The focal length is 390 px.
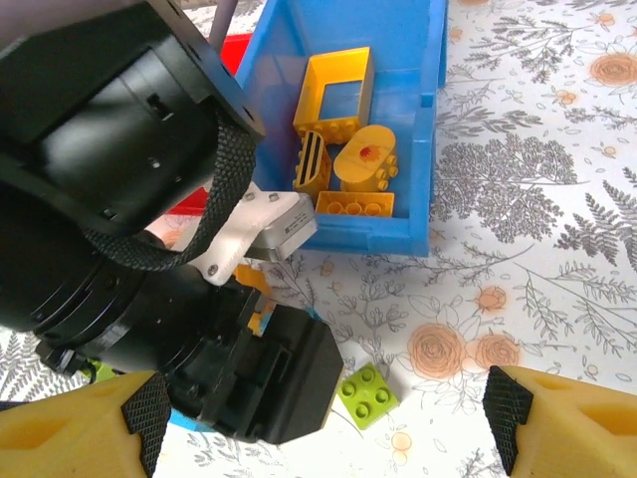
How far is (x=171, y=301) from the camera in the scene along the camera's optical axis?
0.162m

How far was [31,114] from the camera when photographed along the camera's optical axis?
3.77 inches

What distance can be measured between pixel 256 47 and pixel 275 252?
0.197 metres

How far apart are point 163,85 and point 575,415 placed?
116 millimetres

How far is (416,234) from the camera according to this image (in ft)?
0.853

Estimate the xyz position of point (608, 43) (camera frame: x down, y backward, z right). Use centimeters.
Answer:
(-18.4, -36.2, 27.0)

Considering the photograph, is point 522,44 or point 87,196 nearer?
point 87,196

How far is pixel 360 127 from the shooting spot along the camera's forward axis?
1.165ft

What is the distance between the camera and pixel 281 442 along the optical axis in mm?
172

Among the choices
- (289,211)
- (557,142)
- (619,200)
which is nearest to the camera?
(289,211)

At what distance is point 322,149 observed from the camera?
344 millimetres

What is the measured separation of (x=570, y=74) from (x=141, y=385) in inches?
16.82

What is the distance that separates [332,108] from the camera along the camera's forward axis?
1.328 ft

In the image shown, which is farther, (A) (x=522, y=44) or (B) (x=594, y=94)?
(A) (x=522, y=44)

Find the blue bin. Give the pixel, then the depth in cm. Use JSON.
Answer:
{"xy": [418, 129], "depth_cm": 23.1}

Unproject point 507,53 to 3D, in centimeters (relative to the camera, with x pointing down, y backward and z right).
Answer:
(-18.7, -38.8, 18.7)

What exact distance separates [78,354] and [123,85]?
0.109 m

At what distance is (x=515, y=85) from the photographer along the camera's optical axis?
0.367 m
